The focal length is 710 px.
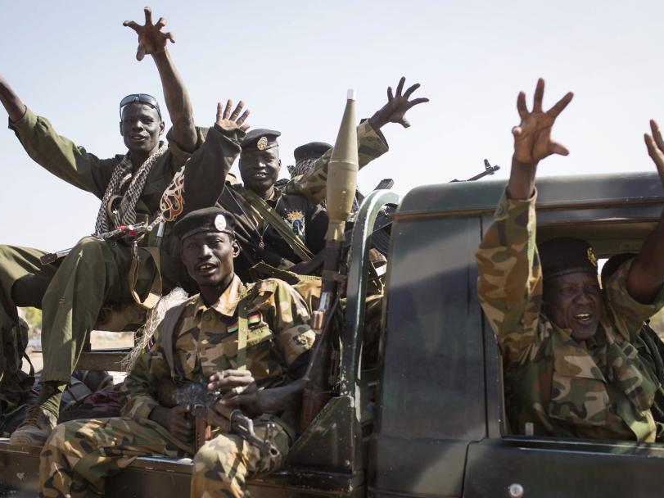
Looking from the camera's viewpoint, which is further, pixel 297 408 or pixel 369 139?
pixel 369 139

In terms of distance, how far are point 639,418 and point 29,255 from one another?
3.03 m

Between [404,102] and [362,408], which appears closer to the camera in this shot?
[362,408]

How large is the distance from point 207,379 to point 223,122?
1.43 m

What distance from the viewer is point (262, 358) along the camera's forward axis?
280 centimetres

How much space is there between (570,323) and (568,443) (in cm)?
51

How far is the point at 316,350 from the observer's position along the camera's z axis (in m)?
2.38

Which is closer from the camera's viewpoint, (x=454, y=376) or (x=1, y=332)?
(x=454, y=376)

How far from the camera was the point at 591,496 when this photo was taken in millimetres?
1796

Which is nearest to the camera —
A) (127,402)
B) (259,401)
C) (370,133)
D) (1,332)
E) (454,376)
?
(454,376)

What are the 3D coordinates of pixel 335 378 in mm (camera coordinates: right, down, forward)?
(11, 442, 2403)

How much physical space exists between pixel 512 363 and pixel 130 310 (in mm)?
2232

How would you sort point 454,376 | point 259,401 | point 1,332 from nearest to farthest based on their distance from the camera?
point 454,376 → point 259,401 → point 1,332

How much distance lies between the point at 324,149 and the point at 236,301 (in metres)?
2.55

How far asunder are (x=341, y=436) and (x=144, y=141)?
9.17 feet

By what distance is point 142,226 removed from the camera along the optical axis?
3682 mm

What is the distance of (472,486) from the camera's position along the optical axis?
1.91 m

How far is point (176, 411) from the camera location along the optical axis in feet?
8.77

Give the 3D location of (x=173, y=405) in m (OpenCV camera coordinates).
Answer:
(-0.66, 0.65, 2.93)

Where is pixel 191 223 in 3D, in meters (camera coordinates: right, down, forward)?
(-0.61, -0.11, 3.07)

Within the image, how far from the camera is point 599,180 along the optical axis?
6.81 feet

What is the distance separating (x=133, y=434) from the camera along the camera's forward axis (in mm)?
2651

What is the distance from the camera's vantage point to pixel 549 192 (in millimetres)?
2108
